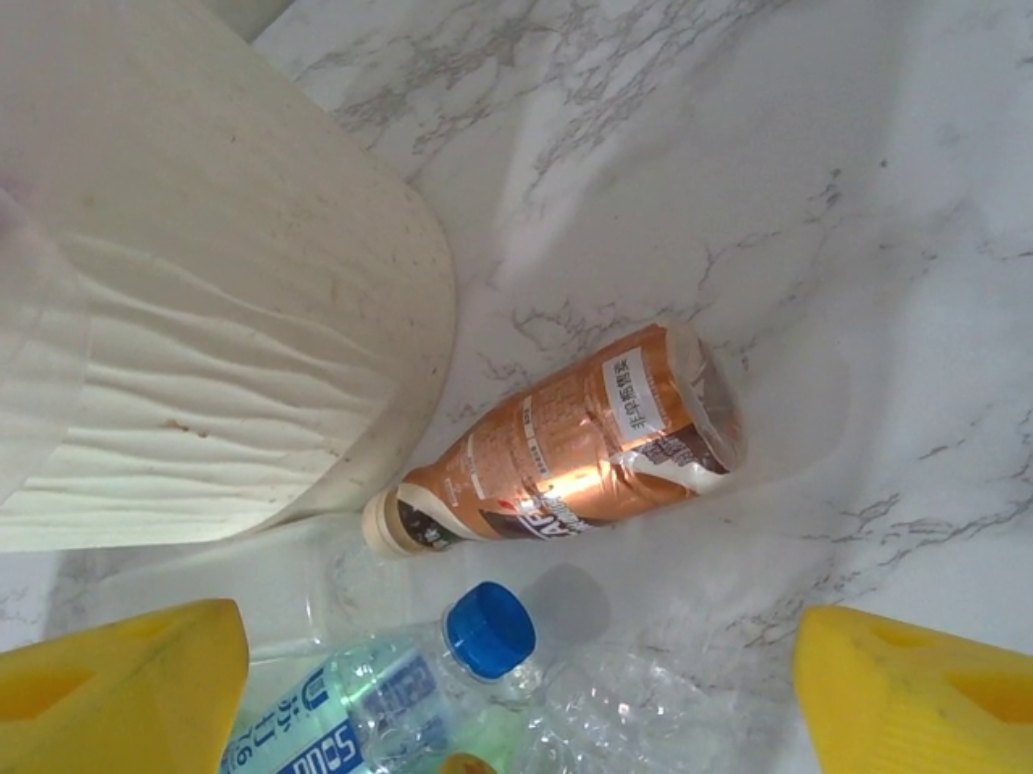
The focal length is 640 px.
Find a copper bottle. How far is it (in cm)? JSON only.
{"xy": [565, 439], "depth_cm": 20.7}
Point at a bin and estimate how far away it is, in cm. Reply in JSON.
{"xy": [210, 323], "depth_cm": 20.0}
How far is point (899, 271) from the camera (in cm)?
22.2
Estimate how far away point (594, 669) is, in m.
0.25
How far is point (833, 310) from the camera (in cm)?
23.0
